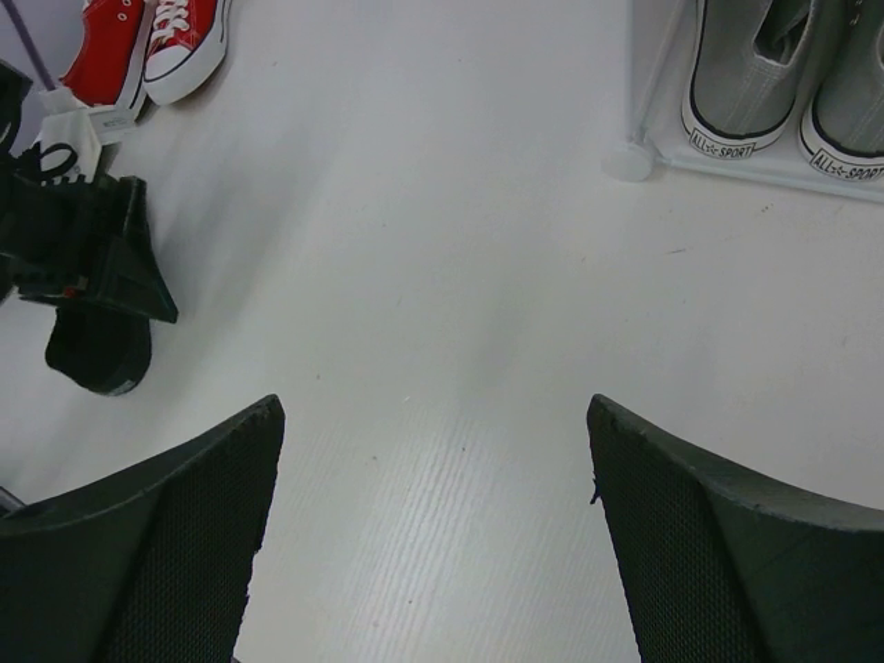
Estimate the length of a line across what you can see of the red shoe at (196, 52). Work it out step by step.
True span ≈ 7.5 cm
Edges: (150, 45), (223, 57)
Span in pixels = √((223 − 150)² + (57 − 45)²) = 74 px
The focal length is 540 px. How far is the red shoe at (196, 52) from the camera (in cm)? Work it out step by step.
Depth = focal length × true span / span in pixels = 540 × 7.5 / 74 = 54.7 cm
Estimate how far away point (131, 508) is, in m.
0.077
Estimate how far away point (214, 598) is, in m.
0.103
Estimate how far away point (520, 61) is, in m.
0.467
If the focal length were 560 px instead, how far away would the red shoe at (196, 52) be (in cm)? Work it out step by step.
Depth = focal length × true span / span in pixels = 560 × 7.5 / 74 = 56.8 cm
